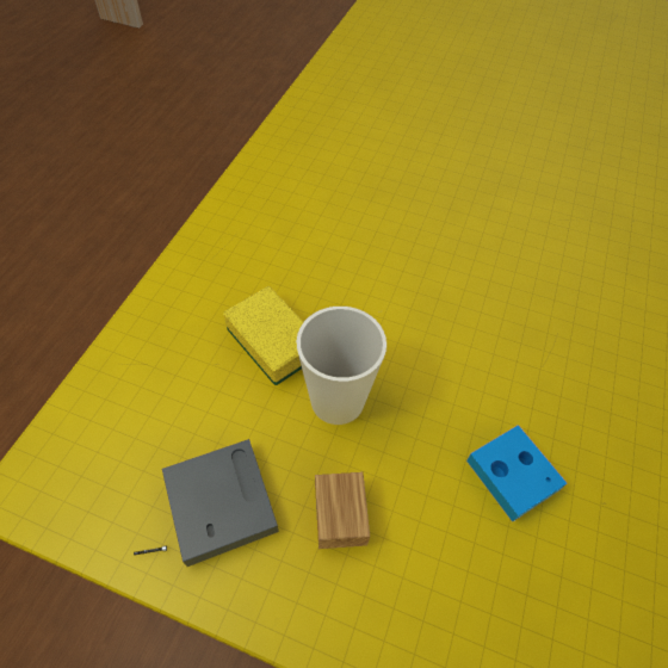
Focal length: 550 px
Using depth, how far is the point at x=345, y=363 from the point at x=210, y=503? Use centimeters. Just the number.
17.5
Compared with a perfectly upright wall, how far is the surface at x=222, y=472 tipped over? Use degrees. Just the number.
90
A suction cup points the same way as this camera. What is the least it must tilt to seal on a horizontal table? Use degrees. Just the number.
35
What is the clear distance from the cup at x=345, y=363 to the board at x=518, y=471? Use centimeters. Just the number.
10.5
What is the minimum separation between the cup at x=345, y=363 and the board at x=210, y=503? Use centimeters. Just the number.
6.6
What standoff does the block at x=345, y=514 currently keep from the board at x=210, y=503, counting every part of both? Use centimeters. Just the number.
3.3
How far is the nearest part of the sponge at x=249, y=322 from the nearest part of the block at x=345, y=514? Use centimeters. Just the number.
10.9
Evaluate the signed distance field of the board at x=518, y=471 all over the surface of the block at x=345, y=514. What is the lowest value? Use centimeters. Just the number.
10.0
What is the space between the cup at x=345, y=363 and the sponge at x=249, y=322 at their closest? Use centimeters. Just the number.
2.0
